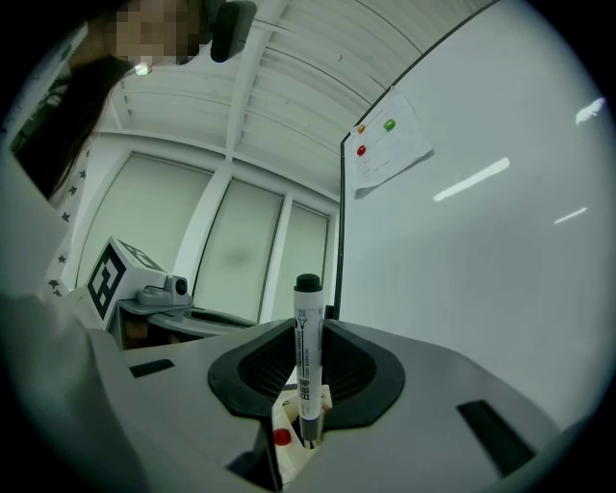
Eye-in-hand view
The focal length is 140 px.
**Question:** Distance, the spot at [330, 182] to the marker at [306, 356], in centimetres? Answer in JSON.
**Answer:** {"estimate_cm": 203.3}

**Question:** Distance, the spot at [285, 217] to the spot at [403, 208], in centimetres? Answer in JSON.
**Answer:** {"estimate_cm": 174.8}

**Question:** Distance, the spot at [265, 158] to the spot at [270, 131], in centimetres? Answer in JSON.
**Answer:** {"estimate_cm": 34.0}

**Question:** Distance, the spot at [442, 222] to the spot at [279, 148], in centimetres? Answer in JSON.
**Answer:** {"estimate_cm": 179.3}

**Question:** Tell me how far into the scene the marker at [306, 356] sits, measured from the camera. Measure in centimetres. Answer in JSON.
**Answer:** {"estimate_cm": 8.8}

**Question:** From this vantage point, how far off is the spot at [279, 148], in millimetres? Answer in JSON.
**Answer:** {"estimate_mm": 1467}

